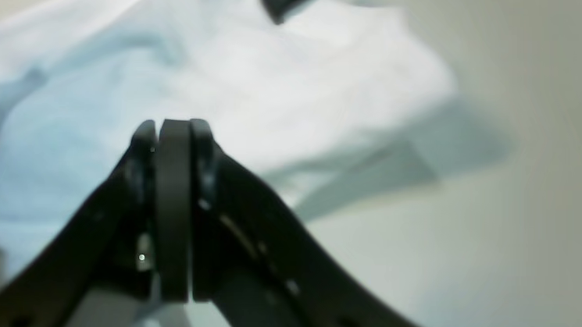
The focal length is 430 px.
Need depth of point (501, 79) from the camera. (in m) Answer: Maybe 0.276 m.
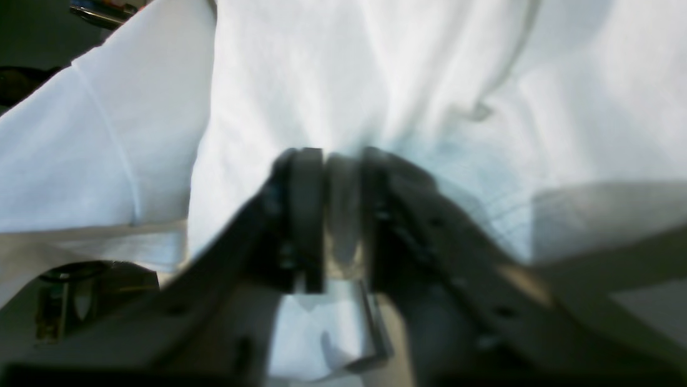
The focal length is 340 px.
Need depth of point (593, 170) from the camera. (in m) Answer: Maybe 0.077 m.
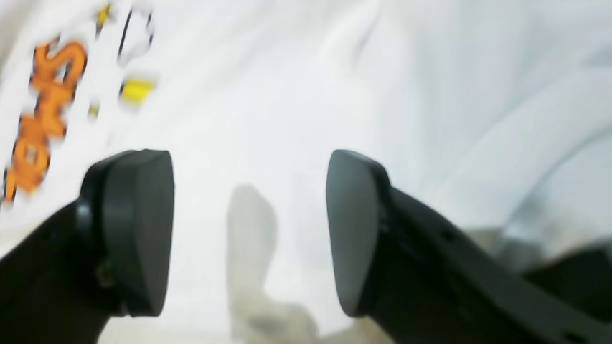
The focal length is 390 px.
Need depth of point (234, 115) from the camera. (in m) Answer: Maybe 0.219 m.
